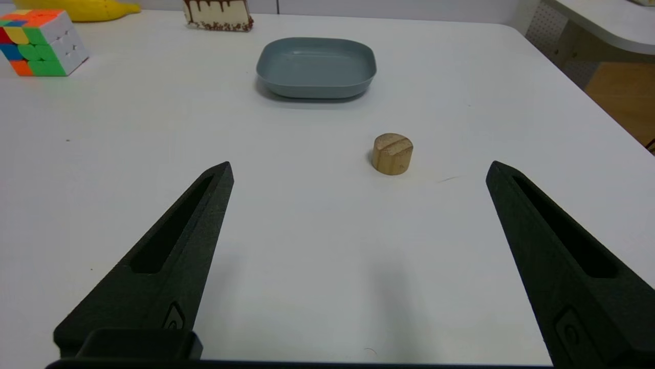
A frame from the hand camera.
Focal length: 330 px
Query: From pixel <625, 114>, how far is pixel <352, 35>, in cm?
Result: about 233.7 cm
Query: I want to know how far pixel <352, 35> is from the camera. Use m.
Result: about 0.505 m
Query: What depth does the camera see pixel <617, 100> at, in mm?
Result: about 2137 mm
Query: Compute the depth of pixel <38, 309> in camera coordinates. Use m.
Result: about 0.187 m
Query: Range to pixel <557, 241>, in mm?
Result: about 80 mm
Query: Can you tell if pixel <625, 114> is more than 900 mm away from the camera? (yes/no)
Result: yes
